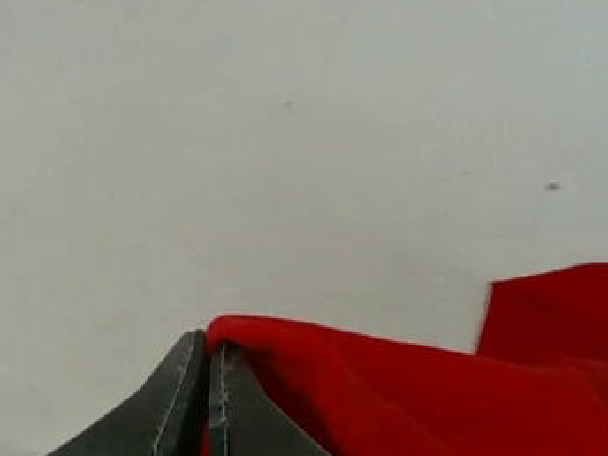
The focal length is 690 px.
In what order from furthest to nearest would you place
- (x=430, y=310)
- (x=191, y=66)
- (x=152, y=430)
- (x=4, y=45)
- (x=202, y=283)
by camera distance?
(x=4, y=45) > (x=191, y=66) > (x=202, y=283) > (x=430, y=310) > (x=152, y=430)

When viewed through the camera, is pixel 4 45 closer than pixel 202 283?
No

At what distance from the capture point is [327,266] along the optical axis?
50.7 centimetres

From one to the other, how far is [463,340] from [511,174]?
11.9 centimetres

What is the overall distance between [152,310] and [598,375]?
317 millimetres

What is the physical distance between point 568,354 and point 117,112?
41.5 centimetres

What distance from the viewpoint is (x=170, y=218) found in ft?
1.84

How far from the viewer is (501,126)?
0.50 meters

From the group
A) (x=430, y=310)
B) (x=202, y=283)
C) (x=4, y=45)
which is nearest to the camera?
(x=430, y=310)

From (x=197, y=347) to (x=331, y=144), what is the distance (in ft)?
1.37

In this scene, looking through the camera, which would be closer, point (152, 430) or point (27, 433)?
point (152, 430)

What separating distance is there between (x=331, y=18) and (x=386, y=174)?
14.7cm

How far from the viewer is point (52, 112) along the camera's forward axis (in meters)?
0.64

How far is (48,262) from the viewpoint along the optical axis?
1.920ft

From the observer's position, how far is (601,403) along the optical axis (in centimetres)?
40.6

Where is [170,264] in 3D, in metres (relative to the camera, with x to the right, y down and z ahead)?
(-0.107, 0.029, 0.547)

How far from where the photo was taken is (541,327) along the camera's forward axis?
448 millimetres

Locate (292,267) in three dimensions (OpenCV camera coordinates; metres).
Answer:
(-0.009, 0.030, 0.515)

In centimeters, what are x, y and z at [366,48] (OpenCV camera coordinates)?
(4.8, -13.9, 55.5)

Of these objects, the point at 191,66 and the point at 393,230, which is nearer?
the point at 393,230

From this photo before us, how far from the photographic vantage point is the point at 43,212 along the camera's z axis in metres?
0.60

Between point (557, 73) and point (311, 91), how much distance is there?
0.18 meters

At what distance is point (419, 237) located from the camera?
493 millimetres
